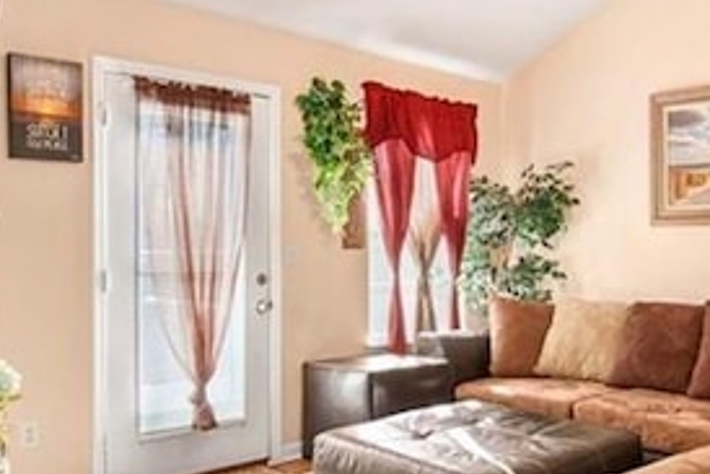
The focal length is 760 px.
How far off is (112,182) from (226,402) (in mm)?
1280

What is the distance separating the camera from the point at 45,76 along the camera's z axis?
3675 millimetres

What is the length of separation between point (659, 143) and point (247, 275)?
257cm

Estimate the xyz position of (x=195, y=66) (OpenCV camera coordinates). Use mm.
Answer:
(-795, -880, 4143)

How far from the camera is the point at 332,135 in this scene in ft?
14.6

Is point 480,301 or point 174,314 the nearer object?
point 174,314

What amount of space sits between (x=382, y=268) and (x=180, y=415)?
5.00ft

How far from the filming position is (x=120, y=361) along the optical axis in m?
3.87

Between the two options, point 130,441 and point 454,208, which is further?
point 454,208

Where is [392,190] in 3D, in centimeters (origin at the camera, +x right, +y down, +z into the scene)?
(26, -29, 478)

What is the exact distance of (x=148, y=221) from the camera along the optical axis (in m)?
3.98

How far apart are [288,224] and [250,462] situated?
133cm

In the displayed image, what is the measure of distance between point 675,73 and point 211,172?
109 inches

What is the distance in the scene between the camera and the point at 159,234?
4.00 metres

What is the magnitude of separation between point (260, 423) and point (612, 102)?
9.63 ft

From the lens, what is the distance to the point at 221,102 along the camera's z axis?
4.18m

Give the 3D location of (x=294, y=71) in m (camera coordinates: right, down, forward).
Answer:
(-0.32, -0.94, 4.47)

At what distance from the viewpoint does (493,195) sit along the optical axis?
515cm

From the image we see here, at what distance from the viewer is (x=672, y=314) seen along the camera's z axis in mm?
3961

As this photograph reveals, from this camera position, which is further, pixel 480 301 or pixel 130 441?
pixel 480 301

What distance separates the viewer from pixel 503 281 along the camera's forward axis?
5.16 meters
